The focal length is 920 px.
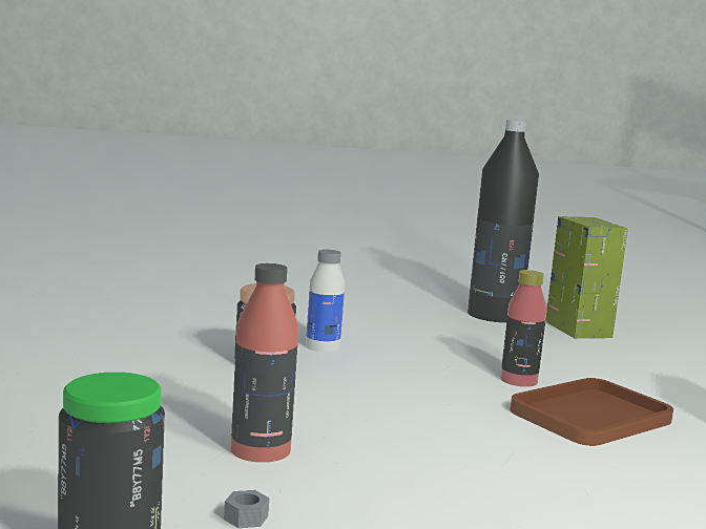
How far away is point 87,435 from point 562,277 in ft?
3.042

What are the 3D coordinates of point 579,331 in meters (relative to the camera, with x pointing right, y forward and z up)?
(0.339, 1.367, -0.100)

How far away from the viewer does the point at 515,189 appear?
1.385 meters

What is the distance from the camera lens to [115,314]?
1.320 m

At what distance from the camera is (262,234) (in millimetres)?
2002

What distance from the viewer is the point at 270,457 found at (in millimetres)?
871

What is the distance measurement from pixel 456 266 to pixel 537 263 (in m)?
0.198

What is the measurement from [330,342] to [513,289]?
13.86 inches

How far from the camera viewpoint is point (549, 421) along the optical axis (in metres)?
0.997

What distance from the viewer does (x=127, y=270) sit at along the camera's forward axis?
5.208ft

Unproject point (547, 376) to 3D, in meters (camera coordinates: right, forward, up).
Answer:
(0.253, 1.184, -0.145)

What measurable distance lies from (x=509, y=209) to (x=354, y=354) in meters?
0.356

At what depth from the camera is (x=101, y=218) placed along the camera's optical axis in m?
2.041

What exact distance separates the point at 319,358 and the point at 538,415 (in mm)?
309

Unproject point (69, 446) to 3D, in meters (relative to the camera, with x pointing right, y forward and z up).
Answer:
(-0.194, 0.638, -0.125)

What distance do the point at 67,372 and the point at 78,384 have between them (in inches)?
17.28

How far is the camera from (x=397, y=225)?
88.95 inches

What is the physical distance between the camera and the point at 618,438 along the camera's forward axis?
38.83 inches
